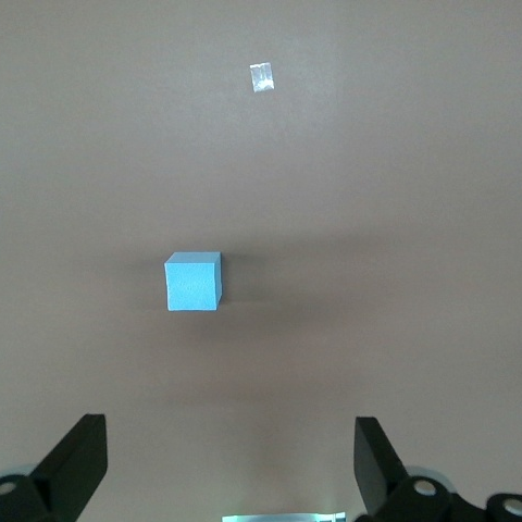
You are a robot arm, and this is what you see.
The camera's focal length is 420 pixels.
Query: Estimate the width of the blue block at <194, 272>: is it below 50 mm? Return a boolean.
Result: False
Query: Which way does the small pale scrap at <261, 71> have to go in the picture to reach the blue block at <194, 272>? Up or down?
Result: Down.
